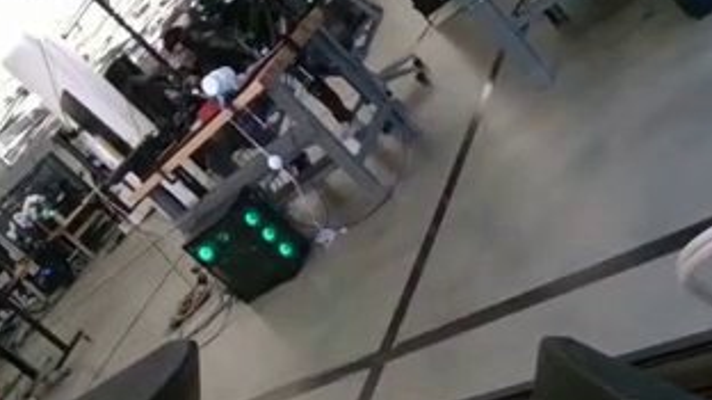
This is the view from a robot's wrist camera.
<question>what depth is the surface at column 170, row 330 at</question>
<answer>4.48 m.</answer>
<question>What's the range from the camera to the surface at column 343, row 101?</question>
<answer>3.77 m.</answer>
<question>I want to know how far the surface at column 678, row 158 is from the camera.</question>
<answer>2.07 m.</answer>
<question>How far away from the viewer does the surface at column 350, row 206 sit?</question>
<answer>3.74 m.</answer>
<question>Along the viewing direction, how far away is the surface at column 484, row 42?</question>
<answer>4.25 m.</answer>
